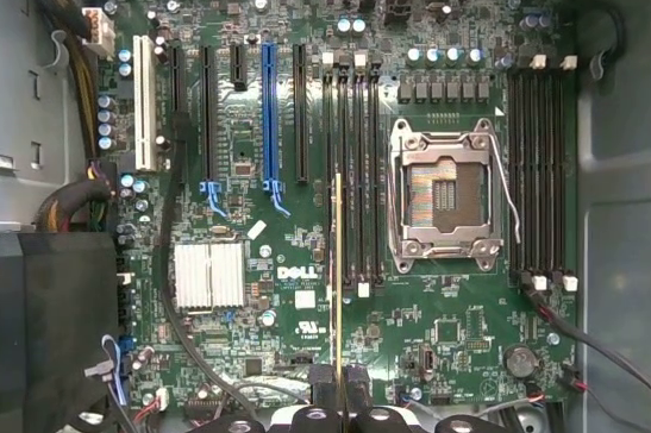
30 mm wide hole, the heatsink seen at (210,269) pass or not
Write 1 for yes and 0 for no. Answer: 0
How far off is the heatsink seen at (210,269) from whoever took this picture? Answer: 311 mm.
